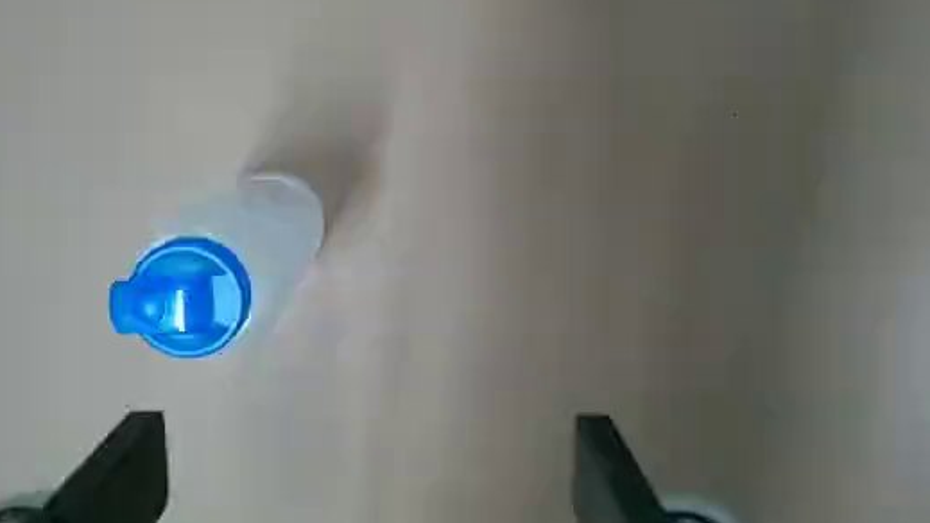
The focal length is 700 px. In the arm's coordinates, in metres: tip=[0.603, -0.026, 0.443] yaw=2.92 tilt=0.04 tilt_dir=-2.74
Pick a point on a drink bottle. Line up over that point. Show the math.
Drink bottle: at (205, 289)
Spot straight below the gripper: (392, 206)
Error right in the image ≈ -0.094 m
Error up in the image ≈ -0.015 m
Image right, in the arm's axes = (cos(yaw), sin(yaw)) = (cos(2.92), sin(2.92)) = (-0.976, 0.220)
Image up, in the arm's axes = (-sin(yaw), cos(yaw)) = (-0.220, -0.976)
Move = error right · image right + error up · image up = -0.094 · (-0.976, 0.220) + (-0.015) · (-0.220, -0.976) = (0.095, -0.006) m
Goal = tip + move = (0.603, -0.026) + (0.095, -0.006) = (0.698, -0.032) m
Length of the move = √(0.095² + (-0.006)²) = 0.095 m
Lined up before moving (within 0.02 m)? 0.095 ≥ 0.02, so no
